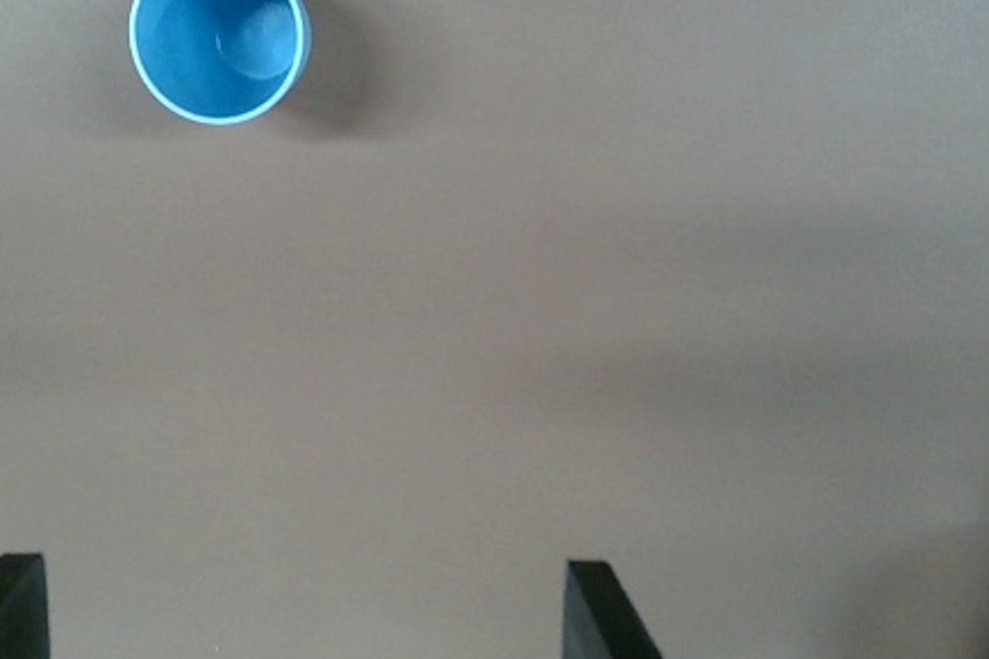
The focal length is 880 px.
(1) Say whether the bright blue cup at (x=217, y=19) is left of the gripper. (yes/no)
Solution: Yes
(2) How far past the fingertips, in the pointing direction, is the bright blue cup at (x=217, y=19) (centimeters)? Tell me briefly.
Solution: To be level with the bright blue cup at (x=217, y=19), the gripper must still advance 33.6cm.
